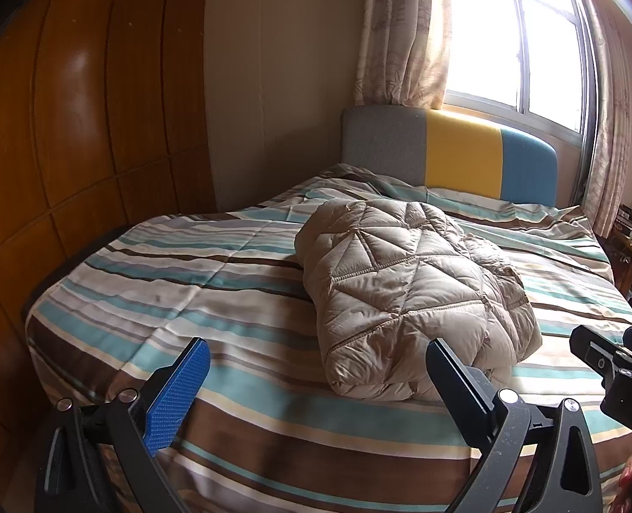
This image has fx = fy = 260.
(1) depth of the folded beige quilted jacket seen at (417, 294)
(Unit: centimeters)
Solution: 23.7 centimeters
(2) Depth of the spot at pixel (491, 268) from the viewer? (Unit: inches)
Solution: 10.5 inches
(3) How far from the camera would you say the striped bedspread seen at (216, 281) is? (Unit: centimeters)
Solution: 44.7 centimeters
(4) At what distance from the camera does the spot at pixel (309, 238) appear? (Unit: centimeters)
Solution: 36.6 centimeters
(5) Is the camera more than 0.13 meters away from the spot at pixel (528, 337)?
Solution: yep
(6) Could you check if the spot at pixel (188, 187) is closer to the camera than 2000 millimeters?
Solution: yep
